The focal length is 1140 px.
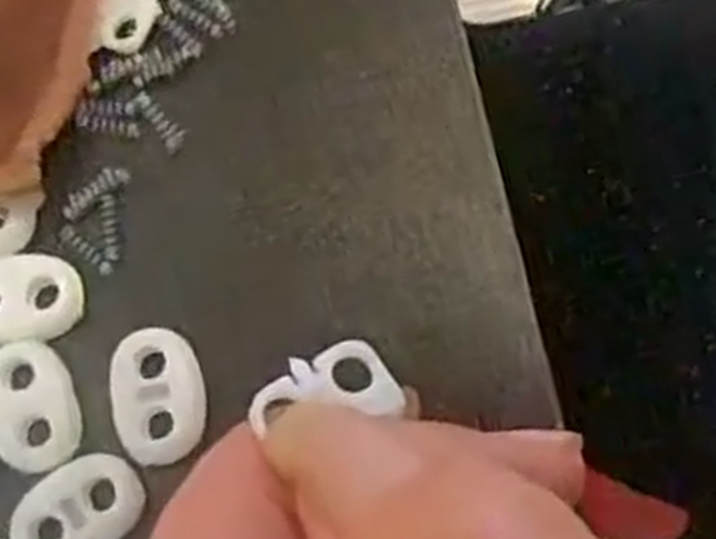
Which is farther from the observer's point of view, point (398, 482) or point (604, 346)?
point (604, 346)

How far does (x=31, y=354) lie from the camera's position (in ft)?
0.630

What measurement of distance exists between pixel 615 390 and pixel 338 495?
12.73 inches

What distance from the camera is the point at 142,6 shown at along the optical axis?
0.689 feet

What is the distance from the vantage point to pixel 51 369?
0.630 ft

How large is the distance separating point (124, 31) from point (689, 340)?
0.289 metres

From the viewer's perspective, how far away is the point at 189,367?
0.628 feet

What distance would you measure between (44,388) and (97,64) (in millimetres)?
60

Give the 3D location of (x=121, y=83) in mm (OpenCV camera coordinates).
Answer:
(-43, -34, 208)

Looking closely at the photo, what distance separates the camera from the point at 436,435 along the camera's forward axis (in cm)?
12.9

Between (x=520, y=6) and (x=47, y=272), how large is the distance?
0.552 meters

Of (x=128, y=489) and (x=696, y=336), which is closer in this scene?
(x=128, y=489)

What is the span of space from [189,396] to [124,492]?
19mm

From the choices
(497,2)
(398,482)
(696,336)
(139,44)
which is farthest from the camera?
(497,2)

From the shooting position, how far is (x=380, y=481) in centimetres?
12.3

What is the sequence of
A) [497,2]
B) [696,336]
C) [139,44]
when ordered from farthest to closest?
[497,2]
[696,336]
[139,44]

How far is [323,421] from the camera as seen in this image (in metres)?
0.133

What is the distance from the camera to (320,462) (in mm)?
128

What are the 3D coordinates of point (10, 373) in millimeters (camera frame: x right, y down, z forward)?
(-59, 18, 192)

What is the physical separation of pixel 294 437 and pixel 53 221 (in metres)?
0.088

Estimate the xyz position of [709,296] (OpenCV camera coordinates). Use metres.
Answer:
(0.135, 0.010, 0.441)

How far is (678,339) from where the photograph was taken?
0.433m

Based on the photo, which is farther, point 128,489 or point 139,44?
point 139,44
